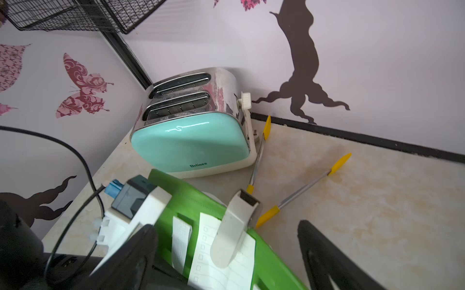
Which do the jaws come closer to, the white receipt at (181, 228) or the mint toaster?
the white receipt

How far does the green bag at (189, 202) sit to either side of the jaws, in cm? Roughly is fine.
left: 5 cm

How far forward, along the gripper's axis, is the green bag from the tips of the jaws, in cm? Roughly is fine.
8 cm

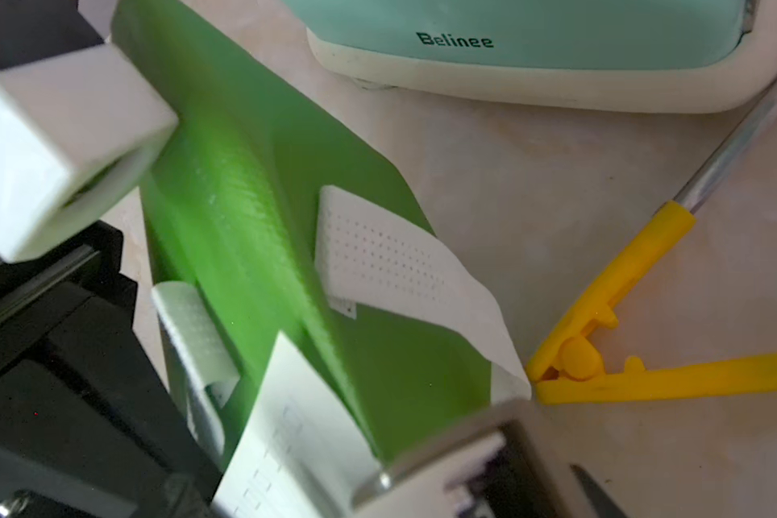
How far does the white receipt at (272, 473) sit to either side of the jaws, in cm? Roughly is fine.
left: 2 cm

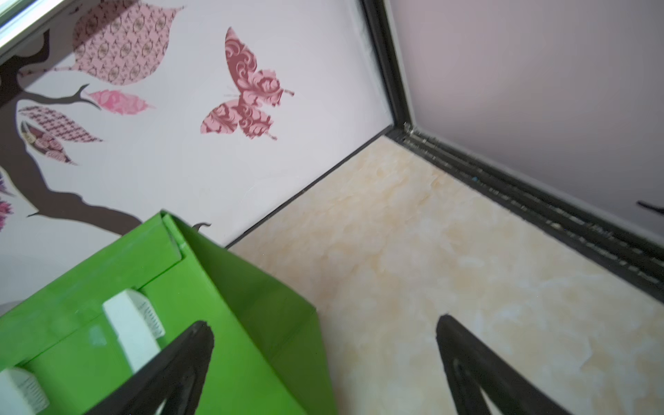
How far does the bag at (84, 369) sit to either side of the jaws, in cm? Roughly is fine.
left: 16 cm

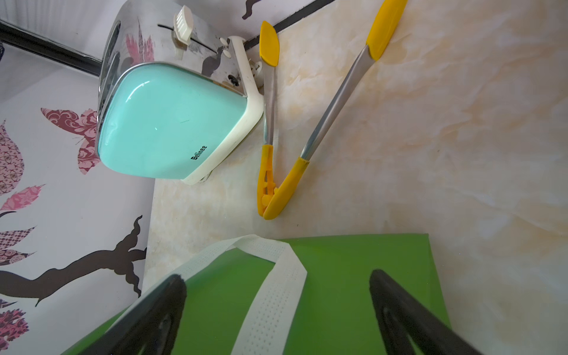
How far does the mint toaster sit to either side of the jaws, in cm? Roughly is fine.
left: 13 cm

